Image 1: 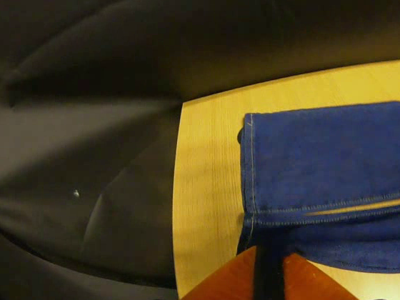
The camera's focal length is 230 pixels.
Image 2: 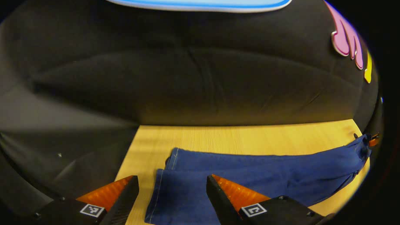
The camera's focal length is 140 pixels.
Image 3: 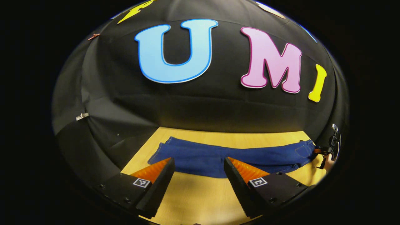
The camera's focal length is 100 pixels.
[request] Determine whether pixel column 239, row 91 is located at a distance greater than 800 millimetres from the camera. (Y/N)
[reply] N.
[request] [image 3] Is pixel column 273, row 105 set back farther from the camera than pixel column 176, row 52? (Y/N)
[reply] Y.
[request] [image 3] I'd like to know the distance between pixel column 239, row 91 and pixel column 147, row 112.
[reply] About 465 millimetres.
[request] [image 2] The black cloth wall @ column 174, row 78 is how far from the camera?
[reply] About 238 millimetres.
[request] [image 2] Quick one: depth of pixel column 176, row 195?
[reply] About 255 millimetres.
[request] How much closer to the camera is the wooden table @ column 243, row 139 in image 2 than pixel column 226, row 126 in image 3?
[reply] 104 millimetres.
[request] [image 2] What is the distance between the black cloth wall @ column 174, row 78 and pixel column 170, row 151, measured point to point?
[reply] About 234 millimetres.
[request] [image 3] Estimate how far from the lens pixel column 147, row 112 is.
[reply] About 493 millimetres.
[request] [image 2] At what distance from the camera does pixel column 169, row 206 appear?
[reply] About 231 millimetres.
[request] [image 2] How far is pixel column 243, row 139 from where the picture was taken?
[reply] About 406 millimetres.
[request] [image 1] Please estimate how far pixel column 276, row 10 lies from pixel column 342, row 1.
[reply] About 86 millimetres.
